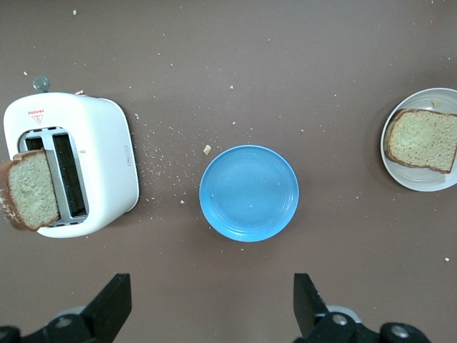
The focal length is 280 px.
Operator: how far forward must the claw go to be level with the toaster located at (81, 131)
Measure in inches. Leave out the unit.
Robot: 9.7
Operator: Am I, at my fingertips, closer than 9 inches to the top bread slice located at (27, 196)? (Y/N)
Robot: N
Operator: Estimate the gripper-frame move that brings the fingertips to the blue plate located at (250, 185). Measure in inches. Leave out the unit. Positive means left and down and forward.
Robot: [-1.9, -0.2, 15.8]
